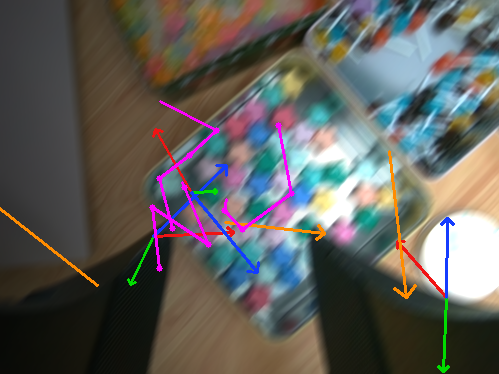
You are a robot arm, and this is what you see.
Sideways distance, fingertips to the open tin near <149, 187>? left 0.079 m
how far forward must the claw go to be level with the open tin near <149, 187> approx. 0.106 m
